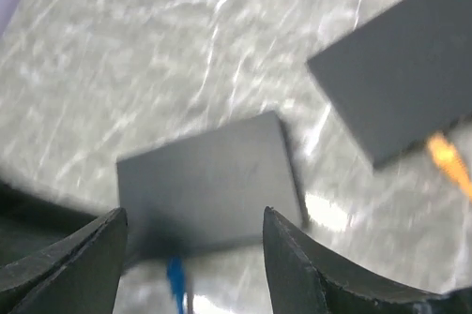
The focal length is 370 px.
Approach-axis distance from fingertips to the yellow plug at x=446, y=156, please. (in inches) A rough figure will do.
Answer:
3
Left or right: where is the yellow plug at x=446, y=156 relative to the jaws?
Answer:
right
